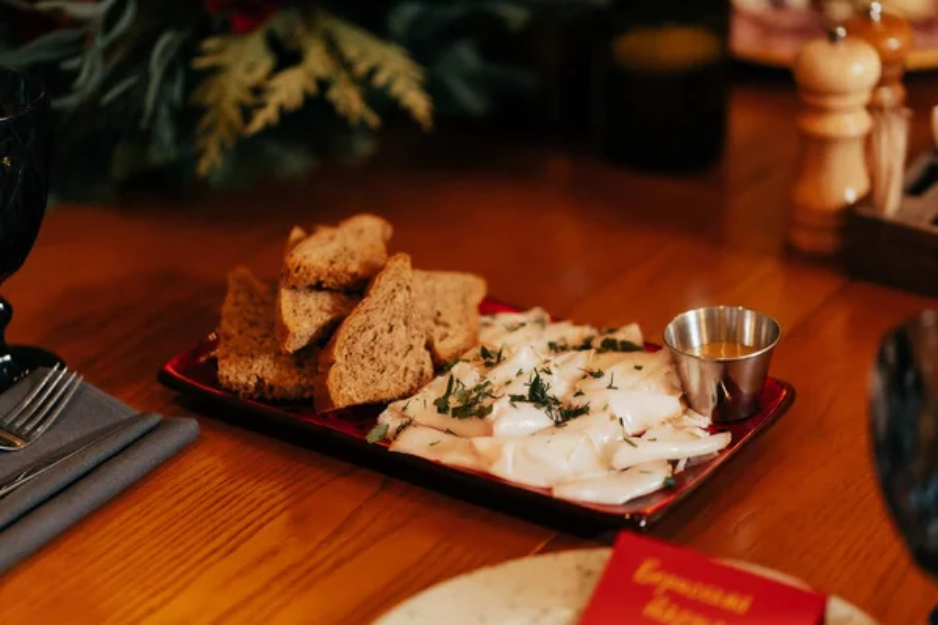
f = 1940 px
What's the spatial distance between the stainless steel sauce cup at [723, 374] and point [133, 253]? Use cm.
47.8 centimetres
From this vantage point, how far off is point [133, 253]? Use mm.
1254 millimetres
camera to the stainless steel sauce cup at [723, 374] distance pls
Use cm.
92.3 centimetres
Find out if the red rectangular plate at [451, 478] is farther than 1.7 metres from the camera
Nope
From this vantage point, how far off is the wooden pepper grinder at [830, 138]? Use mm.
1145 millimetres
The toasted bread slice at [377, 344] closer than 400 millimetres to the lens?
Nope
